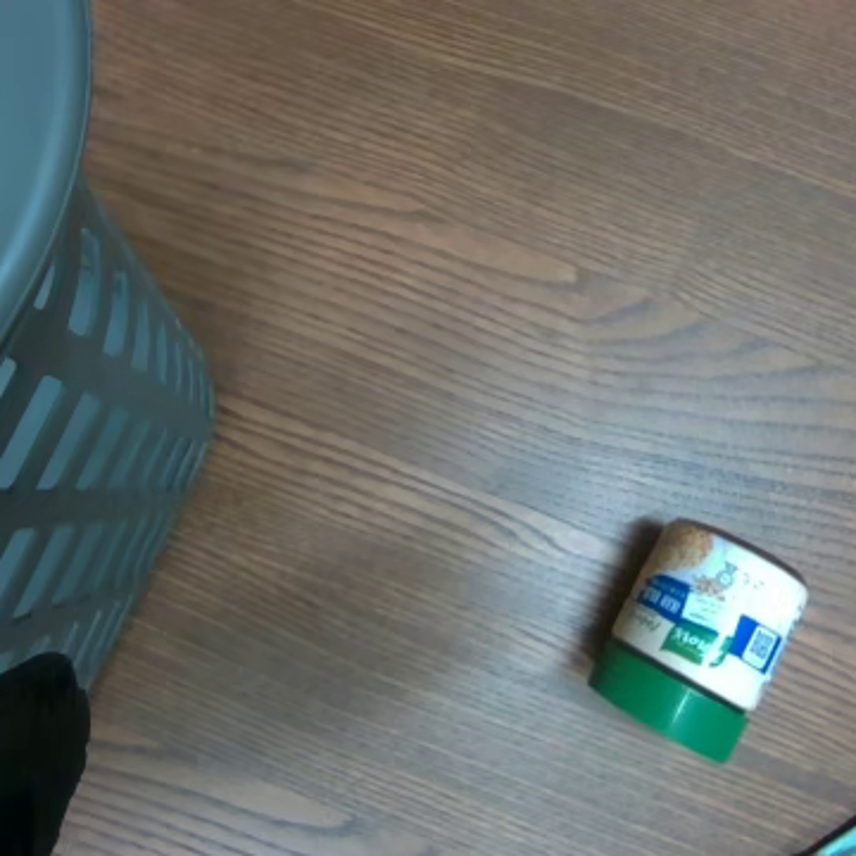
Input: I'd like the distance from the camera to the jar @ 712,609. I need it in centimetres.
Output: 30.9 cm.
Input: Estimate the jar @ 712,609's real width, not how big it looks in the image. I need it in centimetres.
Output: 6.3 cm.
